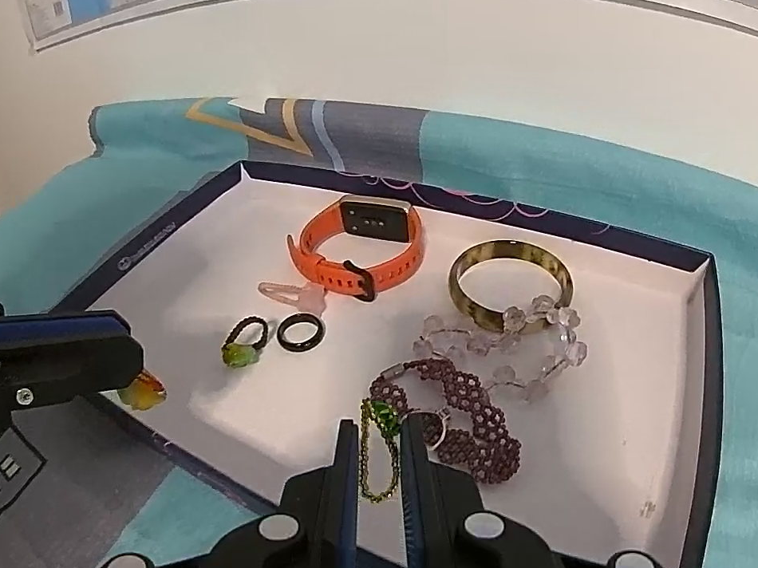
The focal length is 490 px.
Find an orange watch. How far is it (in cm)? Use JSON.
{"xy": [361, 217], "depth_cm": 27.2}
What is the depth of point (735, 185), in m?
0.229
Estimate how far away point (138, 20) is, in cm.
39.6
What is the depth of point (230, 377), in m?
0.215
